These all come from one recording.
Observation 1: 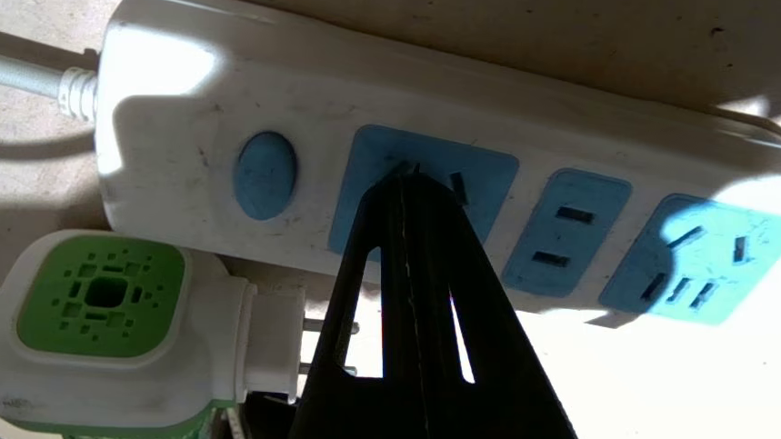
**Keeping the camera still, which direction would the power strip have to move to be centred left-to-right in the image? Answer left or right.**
left

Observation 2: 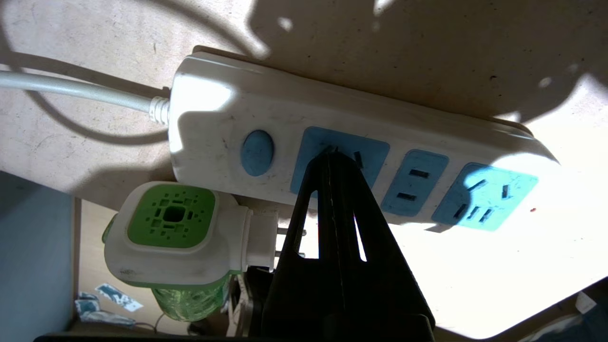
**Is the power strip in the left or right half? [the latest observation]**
right

